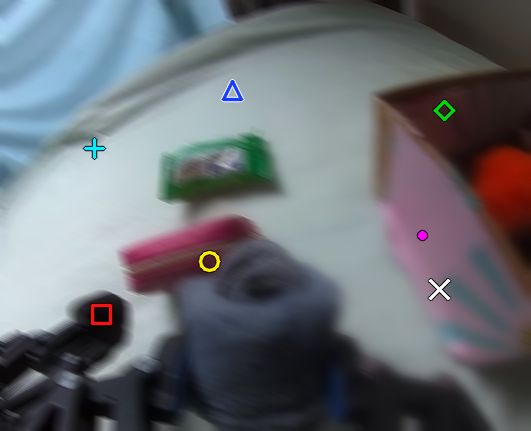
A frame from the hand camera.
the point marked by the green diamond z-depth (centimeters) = 15.5
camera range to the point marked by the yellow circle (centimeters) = 16.4
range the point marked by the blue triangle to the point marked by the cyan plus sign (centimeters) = 27.0
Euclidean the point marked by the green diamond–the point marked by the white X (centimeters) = 12.6
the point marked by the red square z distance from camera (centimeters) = 13.2
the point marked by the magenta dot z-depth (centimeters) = 14.3
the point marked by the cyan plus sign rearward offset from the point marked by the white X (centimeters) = 27.0
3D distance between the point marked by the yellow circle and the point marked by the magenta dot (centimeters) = 13.3
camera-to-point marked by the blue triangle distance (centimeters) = 37.5
